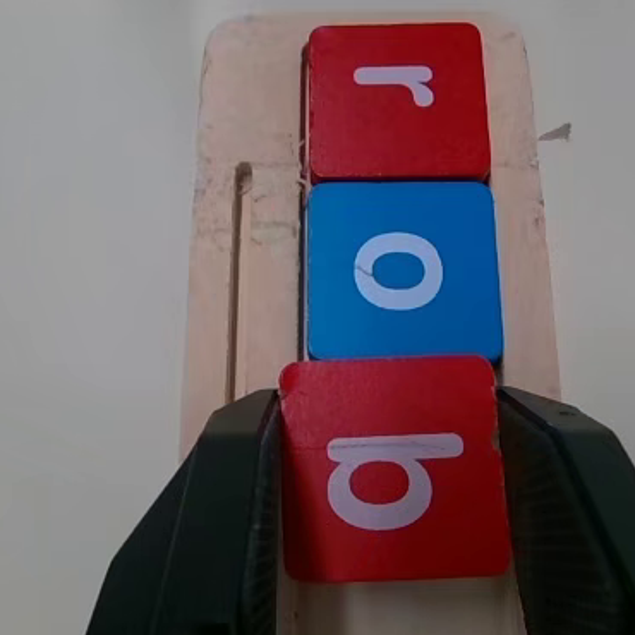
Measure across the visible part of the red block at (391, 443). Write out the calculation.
Real size ≈ 3.1 cm
Opposite edges: (388, 359), (397, 578)
Size in the image = √((397 - 388)² + (578 - 359)²) = 219 px
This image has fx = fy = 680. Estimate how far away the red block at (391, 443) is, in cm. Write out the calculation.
Depth = focal length · real size / size in the image = 680 · 3.1 / 219 = 9.6 cm
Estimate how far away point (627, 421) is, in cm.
11.5
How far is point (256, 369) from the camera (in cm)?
11.4
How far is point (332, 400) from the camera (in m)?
0.100
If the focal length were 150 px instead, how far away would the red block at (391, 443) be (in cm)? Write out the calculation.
Depth = focal length · real size / size in the image = 150 · 3.1 / 219 = 2.1 cm
